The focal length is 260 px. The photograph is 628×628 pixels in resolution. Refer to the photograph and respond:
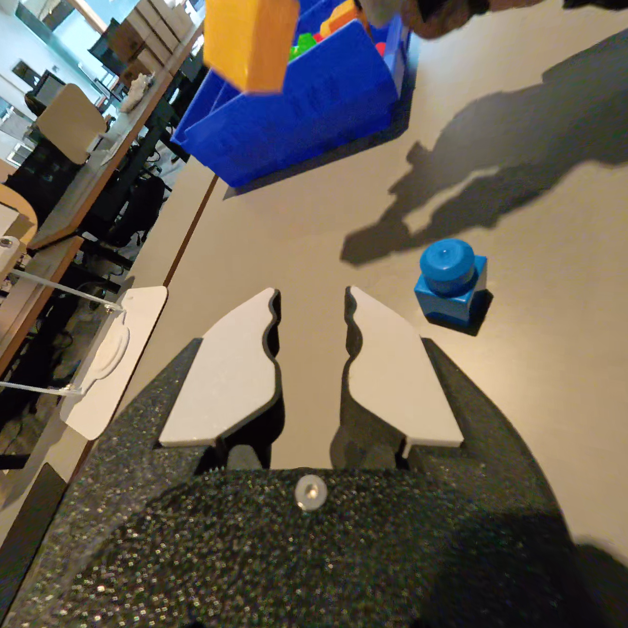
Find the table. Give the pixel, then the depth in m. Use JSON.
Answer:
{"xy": [305, 237], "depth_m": 0.296}

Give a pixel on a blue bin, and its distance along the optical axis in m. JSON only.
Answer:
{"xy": [305, 112], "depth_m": 0.294}

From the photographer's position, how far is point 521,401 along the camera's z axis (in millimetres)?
146

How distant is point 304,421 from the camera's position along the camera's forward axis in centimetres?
20.7

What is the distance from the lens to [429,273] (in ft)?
0.473

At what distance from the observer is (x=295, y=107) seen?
29.0cm

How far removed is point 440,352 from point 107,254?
7.003 feet

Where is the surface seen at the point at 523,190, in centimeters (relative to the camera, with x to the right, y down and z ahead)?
(15.4, -9.1, 19.3)

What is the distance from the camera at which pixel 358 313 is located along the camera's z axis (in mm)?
108

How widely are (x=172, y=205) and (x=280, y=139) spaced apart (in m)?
0.337

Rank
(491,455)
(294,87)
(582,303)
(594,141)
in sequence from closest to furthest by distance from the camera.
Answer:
(491,455)
(582,303)
(594,141)
(294,87)

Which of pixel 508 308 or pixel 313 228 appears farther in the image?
pixel 313 228

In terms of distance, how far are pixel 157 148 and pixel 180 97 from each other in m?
2.781

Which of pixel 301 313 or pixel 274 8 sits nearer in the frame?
pixel 274 8

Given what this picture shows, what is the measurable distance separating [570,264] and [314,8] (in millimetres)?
460

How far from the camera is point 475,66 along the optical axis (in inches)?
10.63

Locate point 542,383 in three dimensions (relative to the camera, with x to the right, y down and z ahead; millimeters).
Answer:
(126, 38, 145)

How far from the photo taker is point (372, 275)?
9.07 inches

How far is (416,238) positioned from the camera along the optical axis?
0.223 meters

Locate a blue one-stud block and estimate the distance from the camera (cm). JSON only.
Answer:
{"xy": [450, 284], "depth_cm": 14.1}
